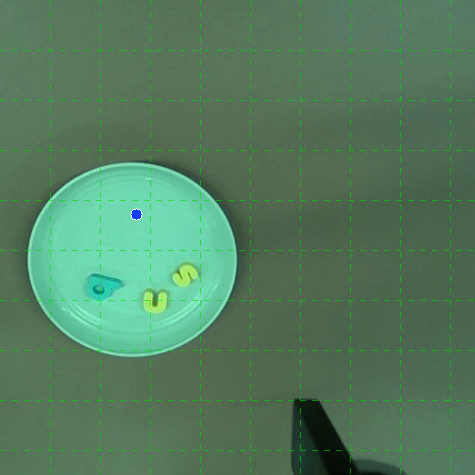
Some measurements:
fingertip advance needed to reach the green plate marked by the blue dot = 34.4 cm
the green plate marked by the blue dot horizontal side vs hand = left
